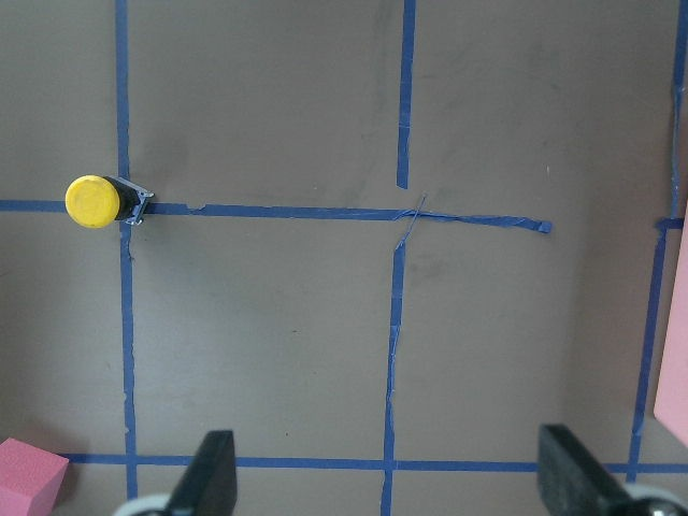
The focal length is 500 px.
[request] how much further forward from the jaw tips to the pink cube
(1) 257 mm
(2) 161 mm
(3) 101 mm
[reply] 1
[request] Does the end effector need a leftward or rightward shift to align with the pink cube?
(1) left
(2) right
[reply] 1
[request] In this camera frame, is the pink cube above or below where the gripper is pointing, i.e. should it move up or down?
(1) down
(2) up
[reply] 1
